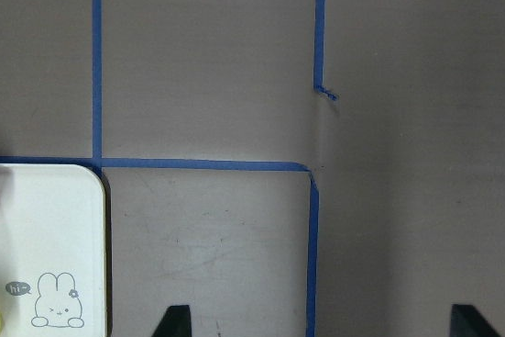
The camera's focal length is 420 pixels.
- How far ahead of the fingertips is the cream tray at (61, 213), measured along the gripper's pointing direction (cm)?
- 30.6 cm
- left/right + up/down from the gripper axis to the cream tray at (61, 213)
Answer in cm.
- Left: 26.9 cm and down: 3.6 cm
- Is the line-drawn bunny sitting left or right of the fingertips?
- Left
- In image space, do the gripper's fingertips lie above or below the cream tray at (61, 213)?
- Below
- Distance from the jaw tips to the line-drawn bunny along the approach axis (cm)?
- 30.1 cm
